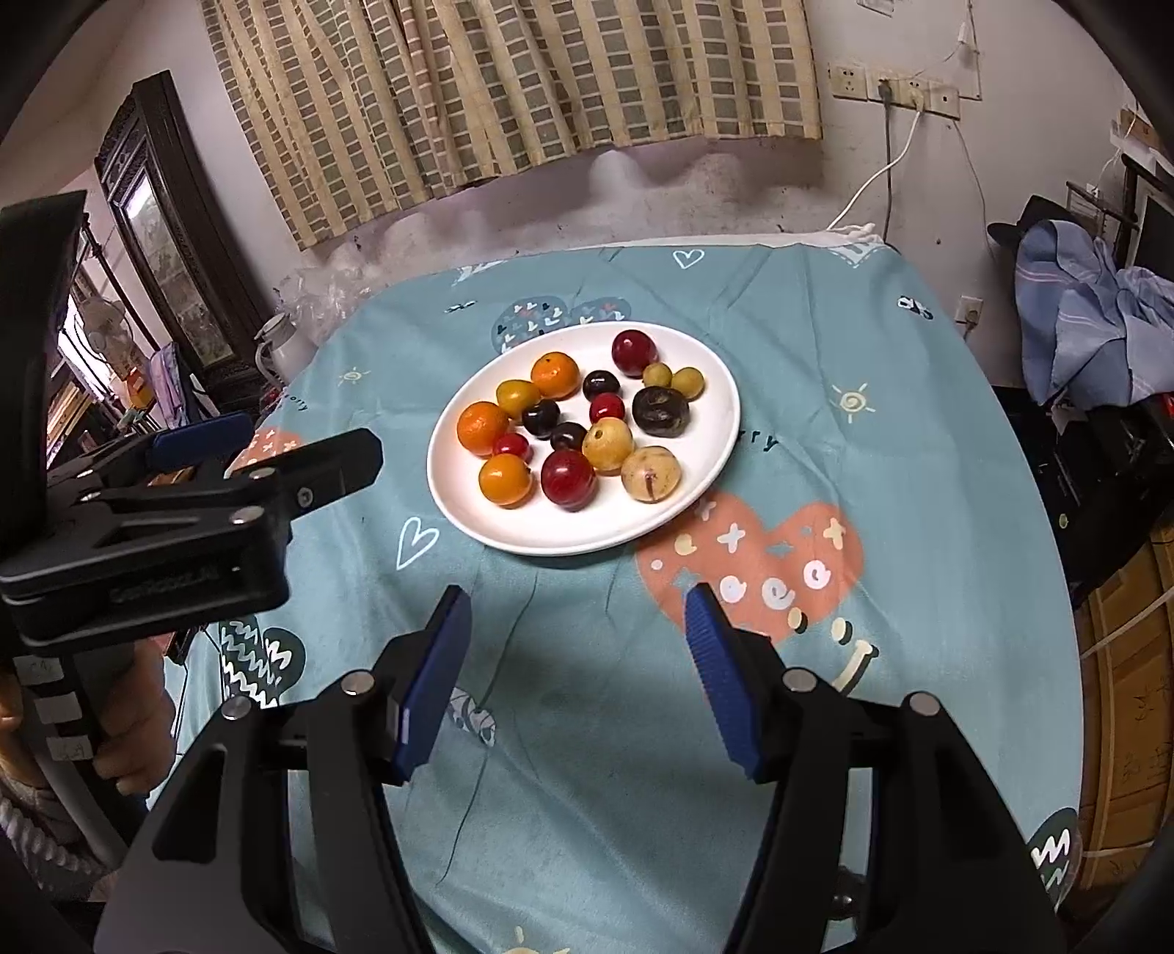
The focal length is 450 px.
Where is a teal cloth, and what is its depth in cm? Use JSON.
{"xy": [580, 813], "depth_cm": 19.9}
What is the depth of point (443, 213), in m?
1.05
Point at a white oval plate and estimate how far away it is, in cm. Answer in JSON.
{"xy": [536, 528], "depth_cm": 32.8}
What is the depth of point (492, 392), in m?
0.43
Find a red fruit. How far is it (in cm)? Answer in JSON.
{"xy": [569, 478], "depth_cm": 30.9}
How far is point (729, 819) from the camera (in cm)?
17.7
